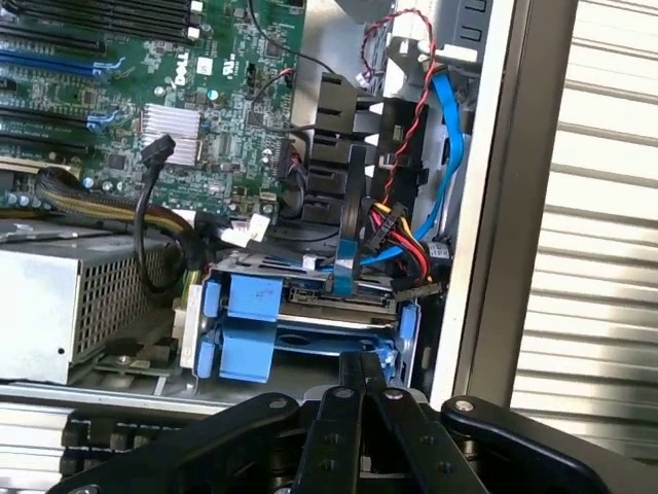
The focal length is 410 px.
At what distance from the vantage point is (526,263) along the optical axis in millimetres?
209

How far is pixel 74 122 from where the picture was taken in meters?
0.320

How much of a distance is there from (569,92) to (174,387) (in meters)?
0.425

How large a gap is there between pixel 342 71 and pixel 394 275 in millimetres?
194

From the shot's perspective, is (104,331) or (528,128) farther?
(104,331)

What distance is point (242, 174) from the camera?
34.4cm

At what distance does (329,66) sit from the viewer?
0.352 m

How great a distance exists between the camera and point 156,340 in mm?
252

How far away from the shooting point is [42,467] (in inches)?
14.56

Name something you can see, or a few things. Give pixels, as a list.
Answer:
- blue cable (454, 139)

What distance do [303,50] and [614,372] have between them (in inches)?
17.54

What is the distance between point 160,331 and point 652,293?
47.3cm

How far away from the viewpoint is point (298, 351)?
24.2 cm

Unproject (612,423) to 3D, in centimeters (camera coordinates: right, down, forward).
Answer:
(30.1, 18.3, 42.4)

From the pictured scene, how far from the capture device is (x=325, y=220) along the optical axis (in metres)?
0.276

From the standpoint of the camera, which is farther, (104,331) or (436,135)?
(436,135)

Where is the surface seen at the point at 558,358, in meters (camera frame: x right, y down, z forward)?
(0.236, 0.110, 0.412)

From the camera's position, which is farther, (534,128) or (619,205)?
(619,205)
